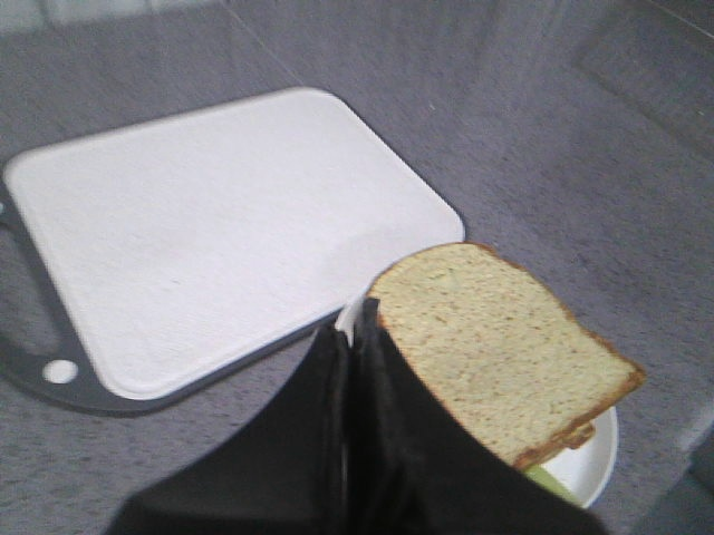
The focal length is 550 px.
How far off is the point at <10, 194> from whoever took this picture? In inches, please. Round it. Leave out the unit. 16
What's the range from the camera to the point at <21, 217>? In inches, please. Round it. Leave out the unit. 15
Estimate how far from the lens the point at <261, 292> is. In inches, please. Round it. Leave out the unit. 15
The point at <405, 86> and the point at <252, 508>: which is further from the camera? point at <405, 86>
